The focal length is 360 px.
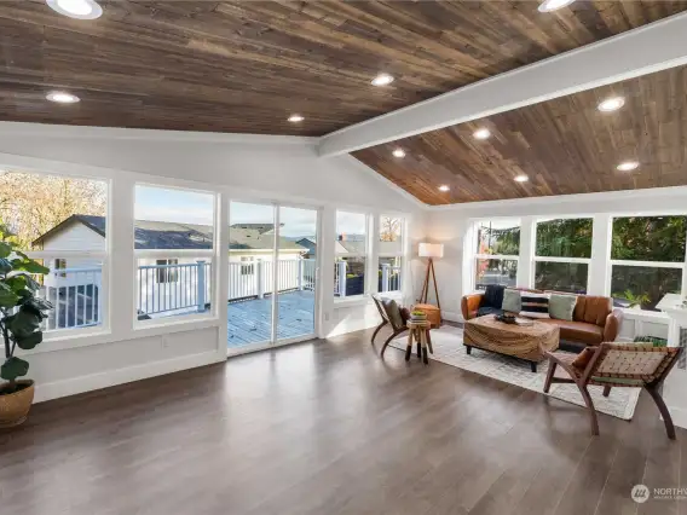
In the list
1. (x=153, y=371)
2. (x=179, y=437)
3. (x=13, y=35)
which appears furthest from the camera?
(x=153, y=371)

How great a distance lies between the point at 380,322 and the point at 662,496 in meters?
4.81

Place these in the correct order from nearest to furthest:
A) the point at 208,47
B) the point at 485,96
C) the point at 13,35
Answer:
the point at 13,35
the point at 208,47
the point at 485,96

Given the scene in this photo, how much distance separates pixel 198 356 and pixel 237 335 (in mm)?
751

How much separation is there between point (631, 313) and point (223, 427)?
19.7ft

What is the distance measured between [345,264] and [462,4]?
4.65 meters

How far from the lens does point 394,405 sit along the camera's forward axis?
3445 millimetres

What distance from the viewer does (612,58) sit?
106 inches

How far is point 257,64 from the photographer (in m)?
2.46

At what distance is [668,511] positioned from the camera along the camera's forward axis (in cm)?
217

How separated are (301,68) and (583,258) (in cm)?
571

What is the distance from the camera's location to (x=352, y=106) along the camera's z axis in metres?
3.82

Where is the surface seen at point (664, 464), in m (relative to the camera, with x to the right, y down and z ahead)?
(2.29, 1.48, 2.62)

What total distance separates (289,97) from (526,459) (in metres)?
3.50

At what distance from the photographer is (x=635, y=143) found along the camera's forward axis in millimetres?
4111

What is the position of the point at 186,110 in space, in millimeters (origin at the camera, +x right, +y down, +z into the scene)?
(-1466, -1371, 3294)

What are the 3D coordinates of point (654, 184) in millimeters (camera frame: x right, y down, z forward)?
(4369, -1028, 5146)

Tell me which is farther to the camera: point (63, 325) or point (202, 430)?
point (63, 325)

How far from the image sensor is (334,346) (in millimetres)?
5377

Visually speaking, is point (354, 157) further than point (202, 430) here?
Yes

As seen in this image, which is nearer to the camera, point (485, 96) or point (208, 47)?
point (208, 47)

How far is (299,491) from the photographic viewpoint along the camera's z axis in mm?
2214

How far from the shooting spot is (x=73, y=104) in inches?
108
